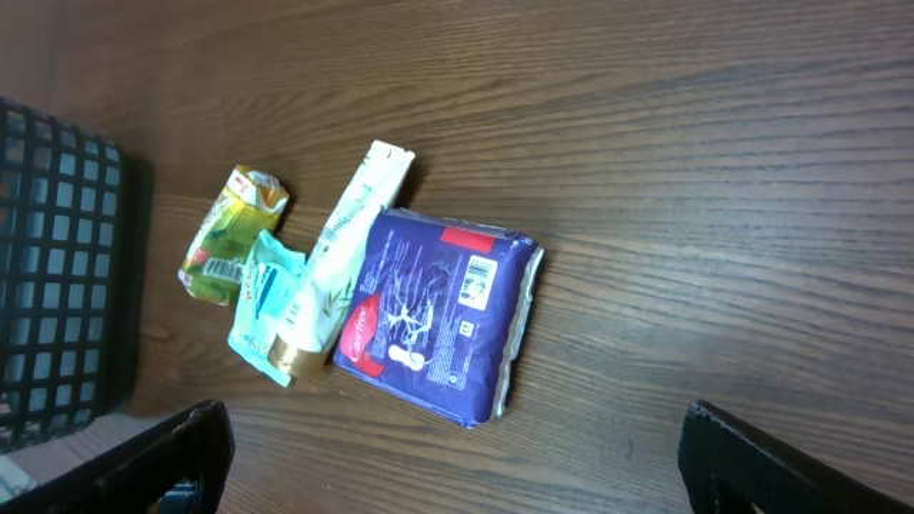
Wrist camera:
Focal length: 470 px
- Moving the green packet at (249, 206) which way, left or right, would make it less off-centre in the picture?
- right
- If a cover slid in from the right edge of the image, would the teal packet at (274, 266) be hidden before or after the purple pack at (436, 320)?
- after
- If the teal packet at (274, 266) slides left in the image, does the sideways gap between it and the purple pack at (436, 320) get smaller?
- no
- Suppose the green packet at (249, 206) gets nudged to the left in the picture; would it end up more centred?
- no
